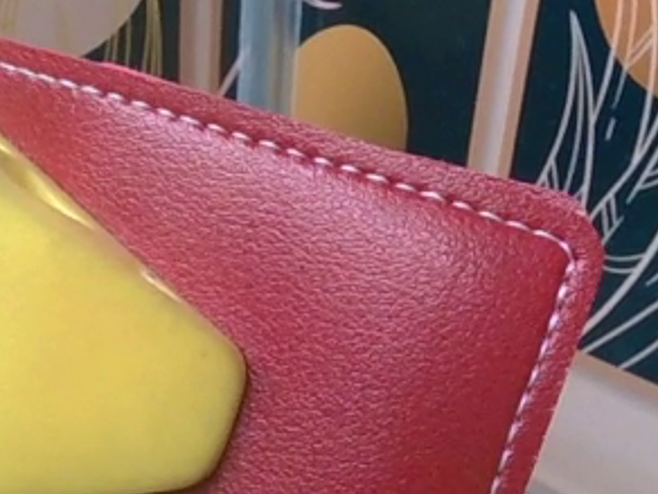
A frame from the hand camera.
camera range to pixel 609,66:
0.64 m
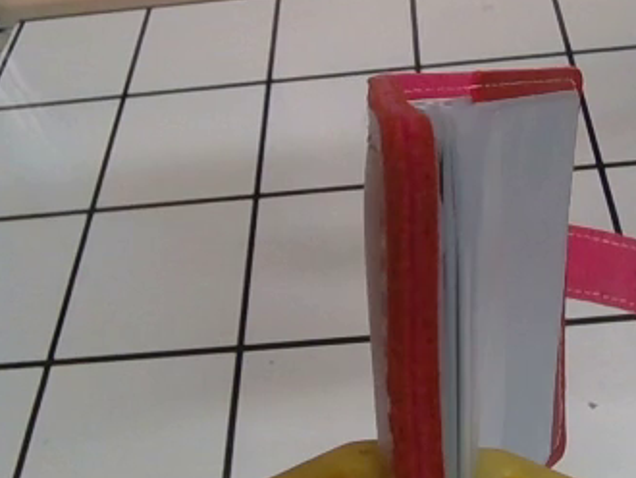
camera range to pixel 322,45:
0.53 m
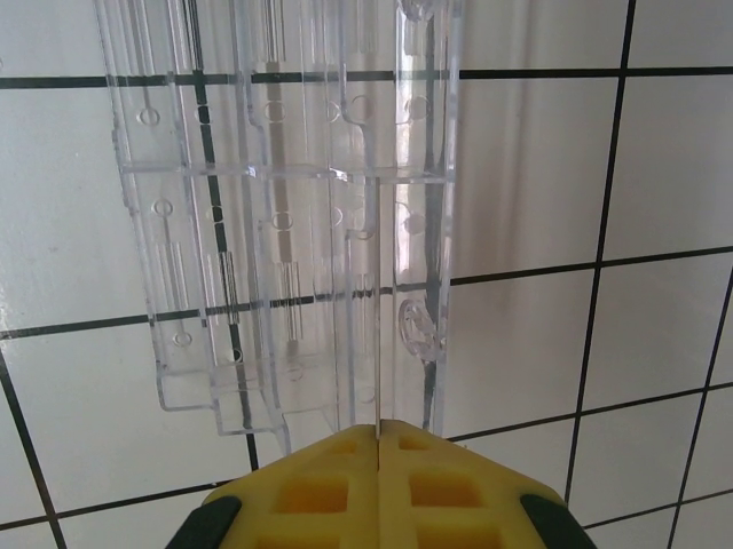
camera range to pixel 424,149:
0.21 m
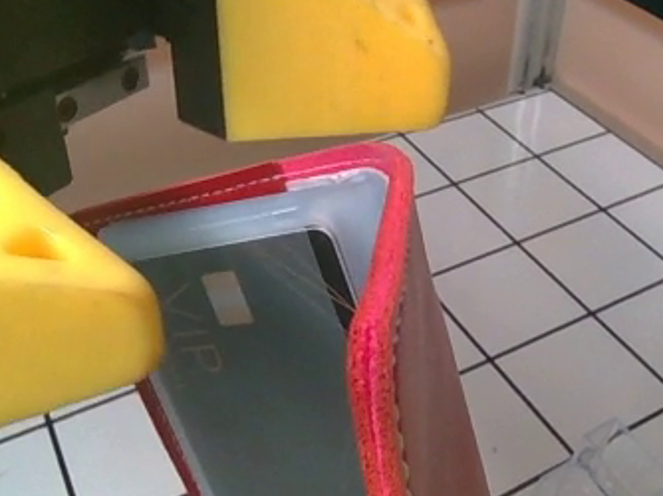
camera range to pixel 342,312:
0.14 m
